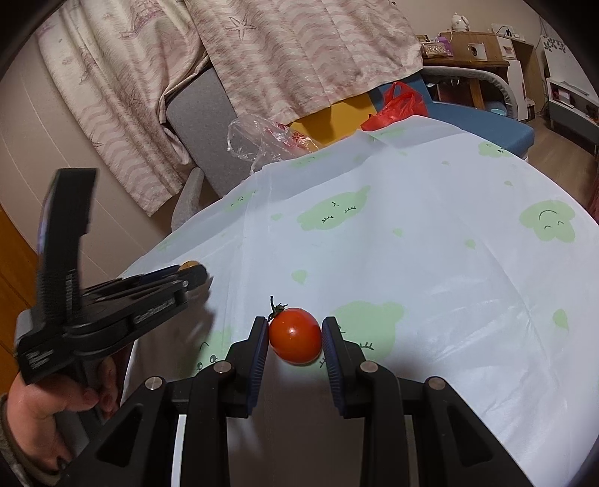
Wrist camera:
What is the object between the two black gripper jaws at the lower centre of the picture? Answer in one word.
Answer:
Tomato
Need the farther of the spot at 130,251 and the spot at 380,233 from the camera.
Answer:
the spot at 130,251
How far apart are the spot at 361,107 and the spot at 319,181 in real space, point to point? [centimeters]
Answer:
approximately 80.0 centimetres
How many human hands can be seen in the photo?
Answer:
There is one human hand visible.
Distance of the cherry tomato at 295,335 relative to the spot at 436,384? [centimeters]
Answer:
approximately 7.2 centimetres
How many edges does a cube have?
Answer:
A cube has twelve edges.
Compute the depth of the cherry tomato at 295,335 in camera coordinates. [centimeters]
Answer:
approximately 11.3 centimetres
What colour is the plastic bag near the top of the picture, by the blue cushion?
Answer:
The plastic bag is red.
